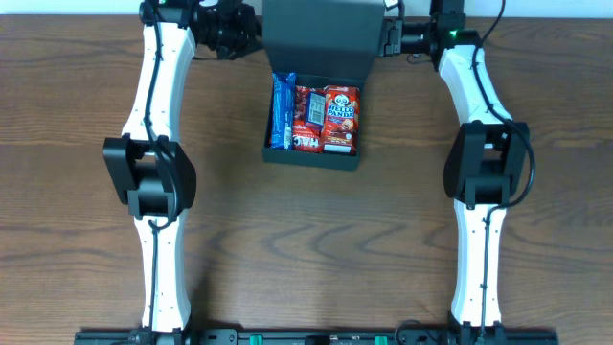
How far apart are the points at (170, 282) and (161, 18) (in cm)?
38.0
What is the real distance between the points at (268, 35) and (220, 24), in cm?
11.9
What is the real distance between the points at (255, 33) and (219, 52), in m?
0.077
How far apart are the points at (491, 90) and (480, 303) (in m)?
0.326
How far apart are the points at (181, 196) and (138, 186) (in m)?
0.058
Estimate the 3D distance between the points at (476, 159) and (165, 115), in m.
0.432
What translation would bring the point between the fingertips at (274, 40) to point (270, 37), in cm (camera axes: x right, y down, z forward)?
-0.6, -0.1, -1.4
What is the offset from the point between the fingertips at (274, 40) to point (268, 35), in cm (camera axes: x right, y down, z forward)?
-1.0, -0.4, -1.8
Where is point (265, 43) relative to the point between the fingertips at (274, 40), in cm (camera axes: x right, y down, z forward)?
-1.4, 1.4, -2.8
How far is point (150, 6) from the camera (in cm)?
62.3
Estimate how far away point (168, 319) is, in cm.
66.2
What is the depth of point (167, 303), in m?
0.655
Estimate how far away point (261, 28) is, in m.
0.808
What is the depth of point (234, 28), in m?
0.750
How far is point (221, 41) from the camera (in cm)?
74.7
